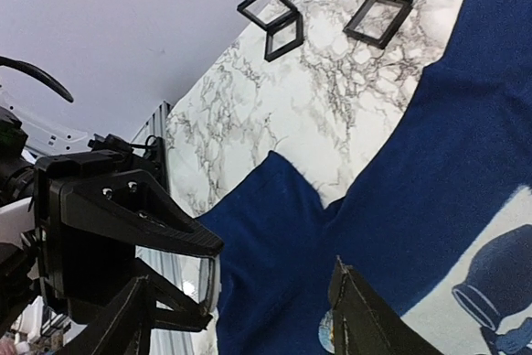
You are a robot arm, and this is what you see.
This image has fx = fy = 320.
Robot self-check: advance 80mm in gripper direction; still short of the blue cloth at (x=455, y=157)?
yes

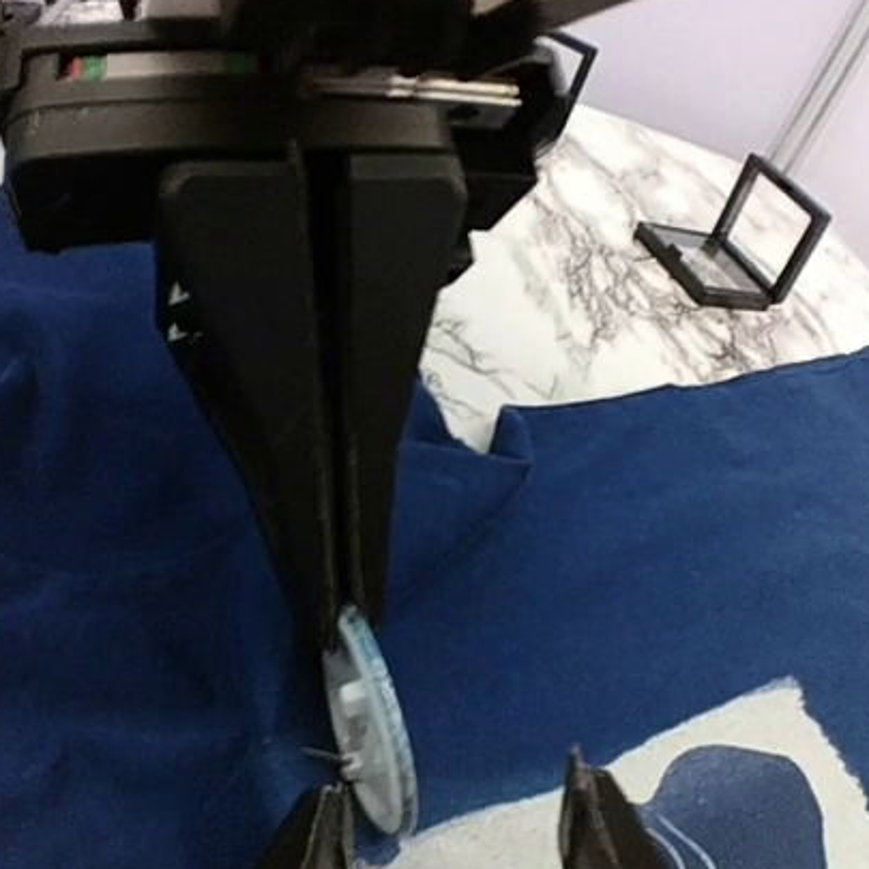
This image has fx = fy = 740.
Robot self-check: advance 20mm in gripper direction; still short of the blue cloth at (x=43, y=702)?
yes

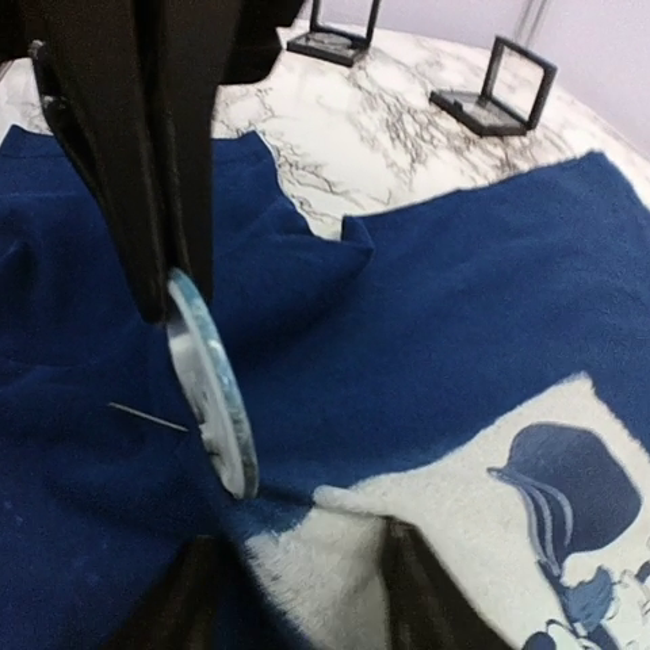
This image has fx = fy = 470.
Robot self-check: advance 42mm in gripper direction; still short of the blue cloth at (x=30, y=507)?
no

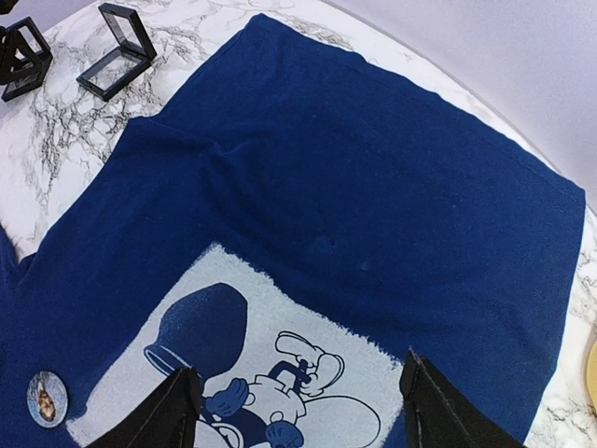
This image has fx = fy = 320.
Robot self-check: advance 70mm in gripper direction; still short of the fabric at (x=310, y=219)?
yes

